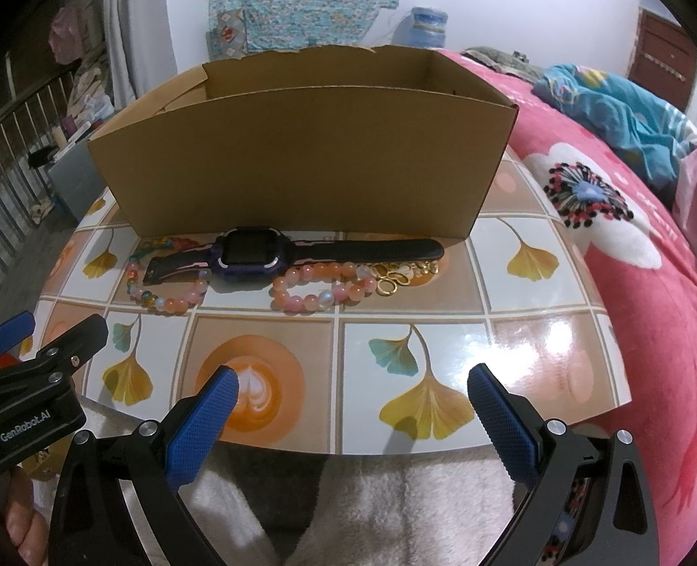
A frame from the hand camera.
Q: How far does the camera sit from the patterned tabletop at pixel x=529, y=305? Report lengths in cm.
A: 16.7 centimetres
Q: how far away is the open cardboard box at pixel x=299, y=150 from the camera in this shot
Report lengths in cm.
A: 14.9 centimetres
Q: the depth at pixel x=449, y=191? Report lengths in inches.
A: 6.6 inches
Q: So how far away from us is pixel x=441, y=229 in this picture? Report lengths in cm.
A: 19.8 centimetres
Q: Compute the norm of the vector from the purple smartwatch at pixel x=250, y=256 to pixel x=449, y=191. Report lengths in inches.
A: 5.3 inches
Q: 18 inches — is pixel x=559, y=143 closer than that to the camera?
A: Yep
